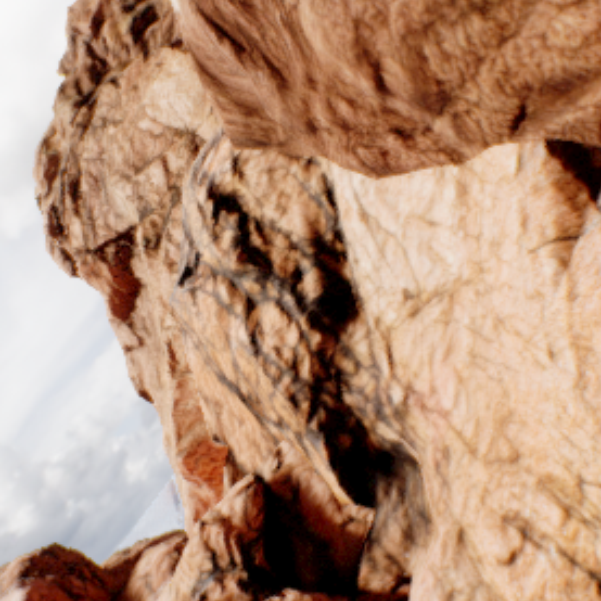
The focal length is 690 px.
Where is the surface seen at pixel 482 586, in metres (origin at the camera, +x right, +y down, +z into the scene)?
(2.50, 3.97, 9.90)

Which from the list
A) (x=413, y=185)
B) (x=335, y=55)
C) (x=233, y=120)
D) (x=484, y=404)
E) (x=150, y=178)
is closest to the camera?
(x=484, y=404)

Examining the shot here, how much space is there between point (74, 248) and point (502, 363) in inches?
1166

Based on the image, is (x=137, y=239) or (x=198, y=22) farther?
(x=137, y=239)

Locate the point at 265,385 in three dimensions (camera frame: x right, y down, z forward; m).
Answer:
(-0.78, 1.77, 14.71)

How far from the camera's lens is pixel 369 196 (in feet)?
42.4

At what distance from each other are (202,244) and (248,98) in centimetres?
361

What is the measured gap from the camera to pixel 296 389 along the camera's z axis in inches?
534

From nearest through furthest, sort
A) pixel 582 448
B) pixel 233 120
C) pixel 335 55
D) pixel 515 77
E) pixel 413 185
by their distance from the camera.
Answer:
pixel 582 448 < pixel 515 77 < pixel 335 55 < pixel 413 185 < pixel 233 120

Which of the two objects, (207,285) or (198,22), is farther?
(207,285)

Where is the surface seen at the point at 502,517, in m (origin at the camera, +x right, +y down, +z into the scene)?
(2.66, 2.88, 9.50)

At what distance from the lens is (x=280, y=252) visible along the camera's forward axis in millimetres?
14633

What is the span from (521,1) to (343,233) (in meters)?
6.18

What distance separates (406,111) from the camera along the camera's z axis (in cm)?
1062

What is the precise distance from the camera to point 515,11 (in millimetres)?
8303

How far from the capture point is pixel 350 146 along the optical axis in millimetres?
12194

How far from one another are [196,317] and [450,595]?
29.7 feet

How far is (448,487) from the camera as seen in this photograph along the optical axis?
1081 centimetres

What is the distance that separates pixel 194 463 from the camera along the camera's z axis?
28121 millimetres

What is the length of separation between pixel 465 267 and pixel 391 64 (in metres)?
3.27

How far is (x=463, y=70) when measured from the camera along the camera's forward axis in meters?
9.27

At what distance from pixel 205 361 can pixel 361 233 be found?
6.46 m

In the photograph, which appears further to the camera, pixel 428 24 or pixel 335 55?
pixel 335 55
